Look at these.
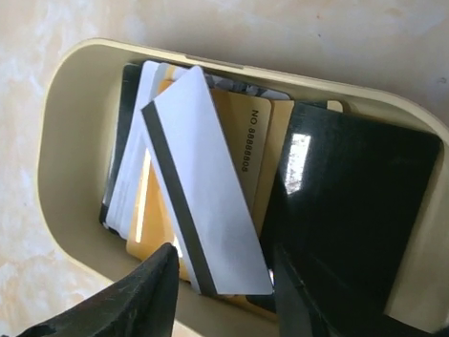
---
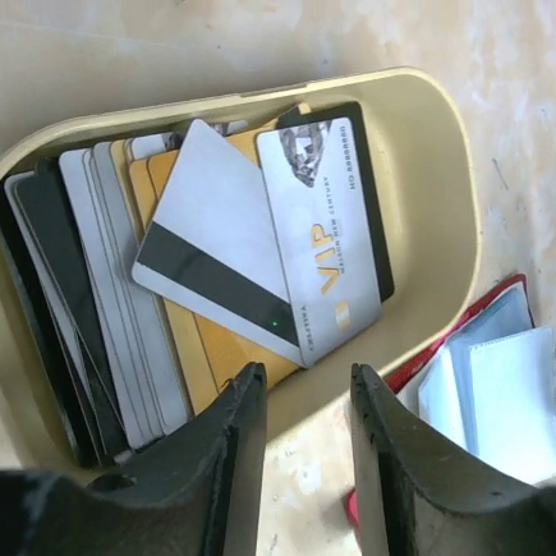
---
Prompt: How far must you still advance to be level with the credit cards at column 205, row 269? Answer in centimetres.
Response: approximately 3.9 cm

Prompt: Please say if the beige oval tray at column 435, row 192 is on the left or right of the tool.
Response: right

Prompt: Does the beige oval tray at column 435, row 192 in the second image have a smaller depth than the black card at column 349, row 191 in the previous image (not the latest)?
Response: no

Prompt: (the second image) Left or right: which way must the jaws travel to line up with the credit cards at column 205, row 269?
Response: left

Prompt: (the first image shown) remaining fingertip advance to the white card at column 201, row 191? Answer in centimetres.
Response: approximately 2.8 cm

